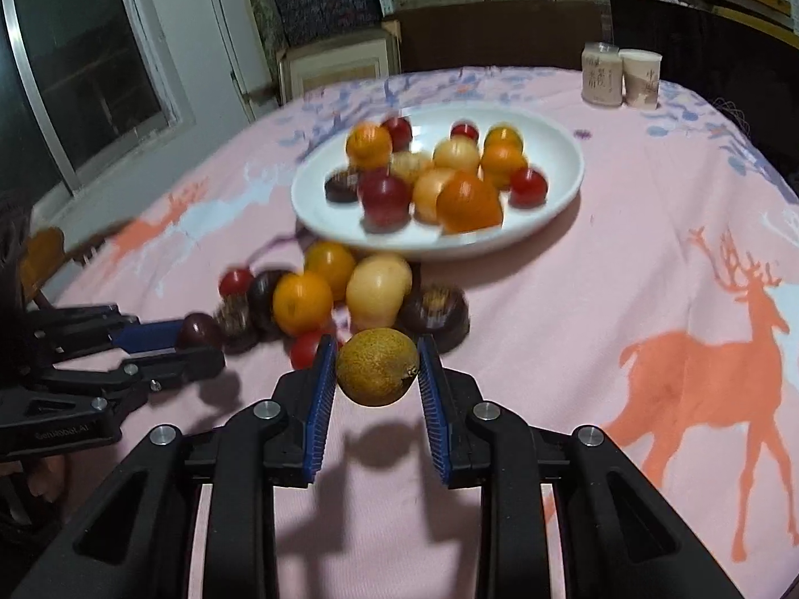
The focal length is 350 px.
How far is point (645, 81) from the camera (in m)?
0.347
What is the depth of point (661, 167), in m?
0.259
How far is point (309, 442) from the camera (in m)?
0.071
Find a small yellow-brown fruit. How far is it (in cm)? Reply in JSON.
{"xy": [377, 366], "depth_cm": 10.7}
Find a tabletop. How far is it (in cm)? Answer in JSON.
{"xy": [632, 279], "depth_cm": 17.8}
